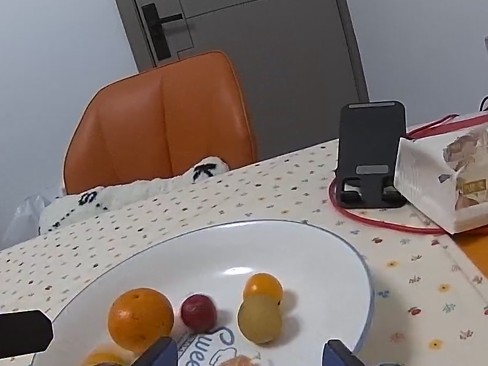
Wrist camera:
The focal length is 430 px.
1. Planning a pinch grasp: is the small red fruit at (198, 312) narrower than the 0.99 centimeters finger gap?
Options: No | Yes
No
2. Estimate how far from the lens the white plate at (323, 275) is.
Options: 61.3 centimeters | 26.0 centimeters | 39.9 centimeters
26.0 centimeters
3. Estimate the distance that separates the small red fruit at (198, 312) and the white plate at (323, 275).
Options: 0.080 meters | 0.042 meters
0.080 meters
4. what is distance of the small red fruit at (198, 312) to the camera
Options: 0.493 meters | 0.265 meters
0.265 meters
